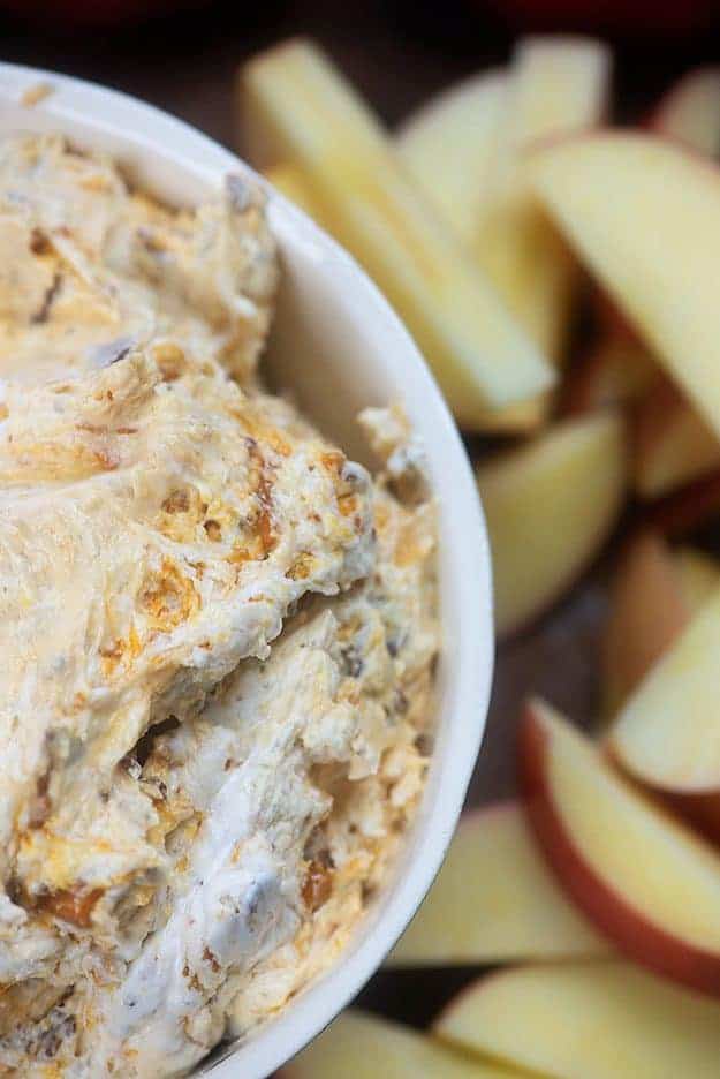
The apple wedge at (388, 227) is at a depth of 10.4 inches.
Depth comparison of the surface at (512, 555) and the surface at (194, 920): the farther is the surface at (512, 555).
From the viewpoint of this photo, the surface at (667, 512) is 11.3 inches away.
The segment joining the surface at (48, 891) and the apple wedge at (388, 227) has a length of 4.5 inches.
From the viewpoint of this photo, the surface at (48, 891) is 7.6 inches away.
